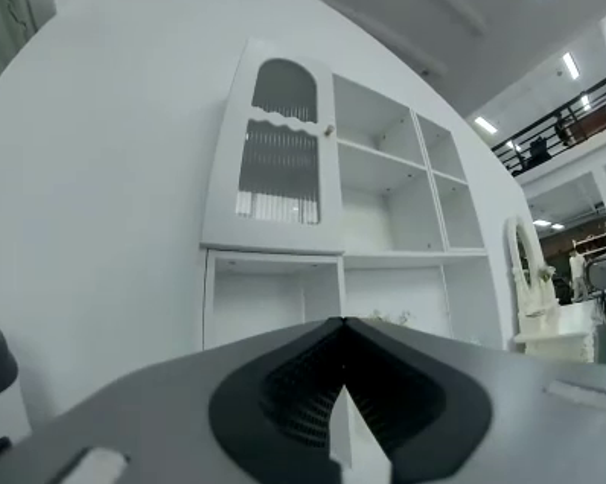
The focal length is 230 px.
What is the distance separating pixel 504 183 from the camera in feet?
5.088

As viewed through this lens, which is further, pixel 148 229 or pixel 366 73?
pixel 366 73

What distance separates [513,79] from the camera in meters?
2.605

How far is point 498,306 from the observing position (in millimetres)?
682

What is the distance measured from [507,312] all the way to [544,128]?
428.9cm

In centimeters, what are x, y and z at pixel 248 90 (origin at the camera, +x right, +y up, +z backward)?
(-14.6, 37.2, -50.2)

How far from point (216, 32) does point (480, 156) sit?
2.026 metres

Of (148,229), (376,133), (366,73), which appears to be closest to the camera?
(148,229)

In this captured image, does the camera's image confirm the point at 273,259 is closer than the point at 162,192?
Yes

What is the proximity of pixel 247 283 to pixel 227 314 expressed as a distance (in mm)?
98

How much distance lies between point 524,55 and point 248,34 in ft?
16.909

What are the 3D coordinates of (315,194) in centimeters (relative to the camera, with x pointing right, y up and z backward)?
(2.8, 10.6, -50.2)

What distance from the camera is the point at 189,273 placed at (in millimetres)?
603

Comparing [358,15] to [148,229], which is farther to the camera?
[358,15]

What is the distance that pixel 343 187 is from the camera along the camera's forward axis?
0.842 metres

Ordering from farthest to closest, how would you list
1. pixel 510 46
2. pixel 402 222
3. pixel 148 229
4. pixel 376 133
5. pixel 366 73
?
1. pixel 510 46
2. pixel 366 73
3. pixel 376 133
4. pixel 402 222
5. pixel 148 229

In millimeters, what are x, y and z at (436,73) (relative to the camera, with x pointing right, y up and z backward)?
(2833, 3660, -3676)

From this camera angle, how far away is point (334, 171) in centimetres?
53.5

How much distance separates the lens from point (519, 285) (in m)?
1.103

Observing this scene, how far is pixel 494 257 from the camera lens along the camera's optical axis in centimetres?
112.6

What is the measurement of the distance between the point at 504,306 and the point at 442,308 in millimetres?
620

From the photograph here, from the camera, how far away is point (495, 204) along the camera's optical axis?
52.19 inches

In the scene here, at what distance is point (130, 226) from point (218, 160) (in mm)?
357
